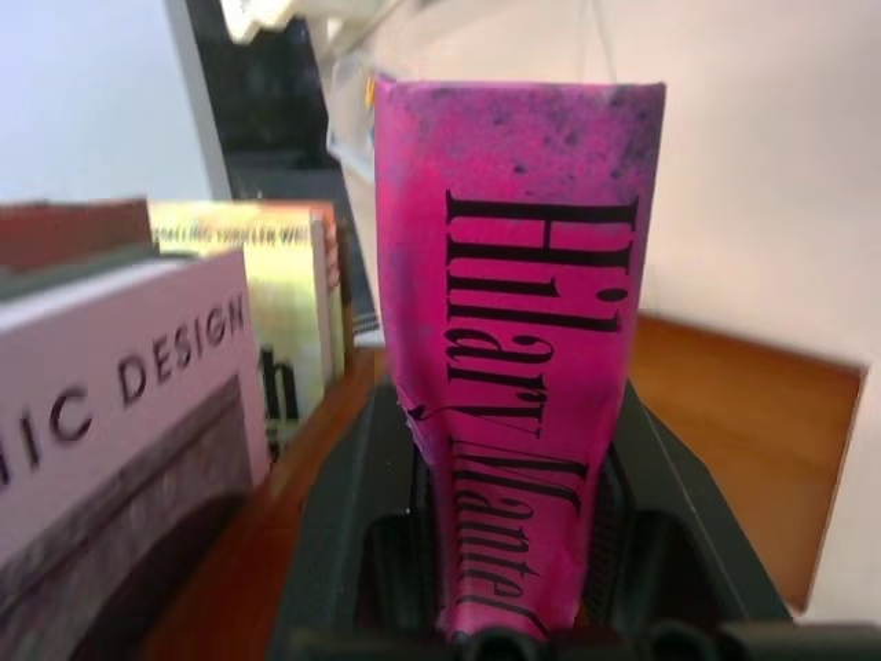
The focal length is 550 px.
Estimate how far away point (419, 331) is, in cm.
6.2
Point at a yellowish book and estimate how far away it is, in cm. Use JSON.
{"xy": [313, 313], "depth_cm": 23.7}
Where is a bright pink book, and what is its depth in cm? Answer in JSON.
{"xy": [515, 189], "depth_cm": 5.5}
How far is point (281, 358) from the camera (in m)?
0.243
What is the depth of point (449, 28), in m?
0.448
